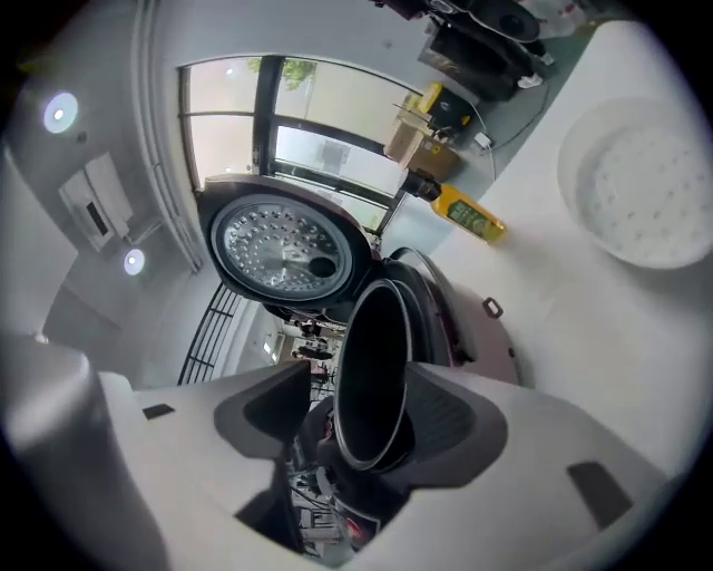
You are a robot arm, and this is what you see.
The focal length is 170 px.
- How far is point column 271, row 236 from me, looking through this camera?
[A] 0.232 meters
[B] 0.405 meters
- A
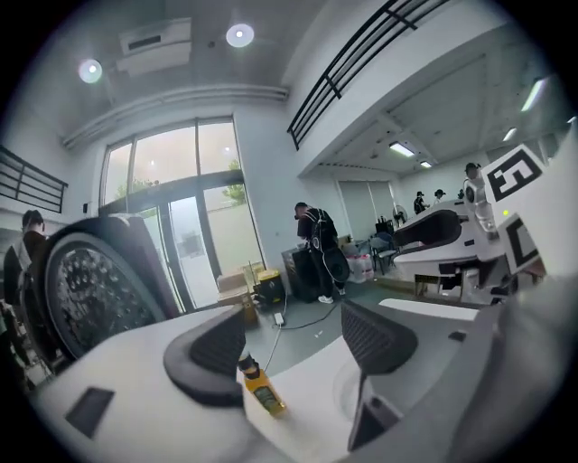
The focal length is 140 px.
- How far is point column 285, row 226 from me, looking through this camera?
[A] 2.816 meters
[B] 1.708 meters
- A
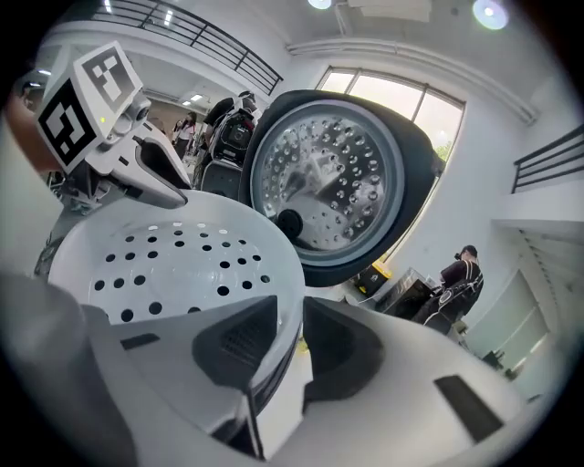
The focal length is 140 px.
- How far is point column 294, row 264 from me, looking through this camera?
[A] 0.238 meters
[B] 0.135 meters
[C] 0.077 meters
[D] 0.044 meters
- B
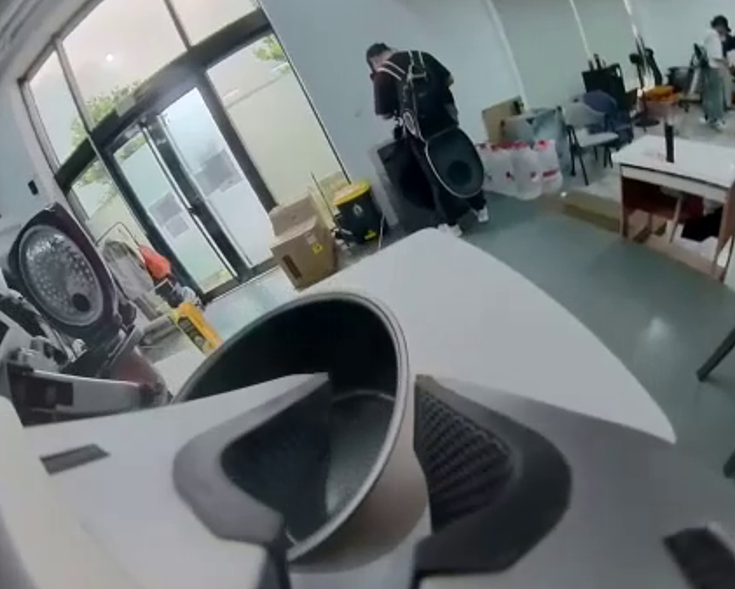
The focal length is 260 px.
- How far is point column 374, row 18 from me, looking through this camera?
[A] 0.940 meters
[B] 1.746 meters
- B
